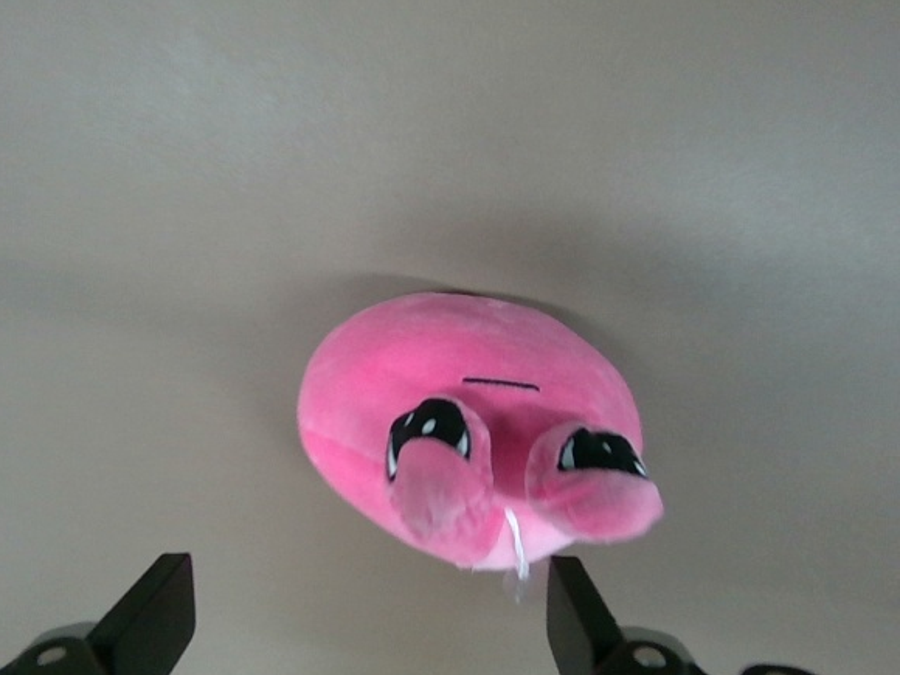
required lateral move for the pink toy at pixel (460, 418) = Right.
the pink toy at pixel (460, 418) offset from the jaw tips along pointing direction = 0.07 m.
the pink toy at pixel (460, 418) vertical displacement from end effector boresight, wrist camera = 0.03 m up.
